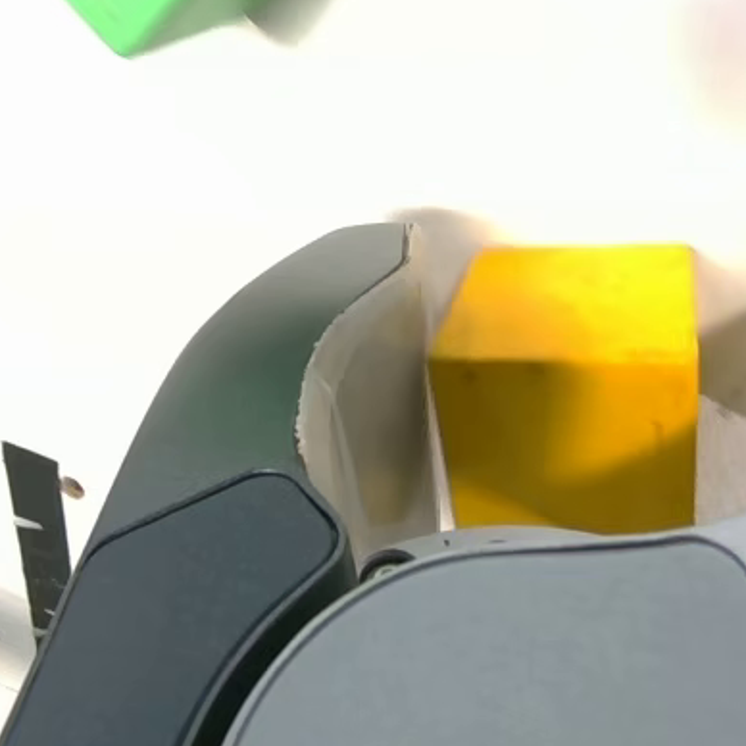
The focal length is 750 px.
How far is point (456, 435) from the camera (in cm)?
11.7
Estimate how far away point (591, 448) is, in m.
0.113
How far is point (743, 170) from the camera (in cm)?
12.8
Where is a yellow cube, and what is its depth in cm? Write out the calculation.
Position in the image: (564, 358)
Opposite edges: (433, 389), (696, 389)
Size in pixels = 696 - 433 = 263 px
Real size ~ 3.8 cm
Distance = focal length * real size / size in pixels = 750 * 3.8 / 263 = 10.8 cm
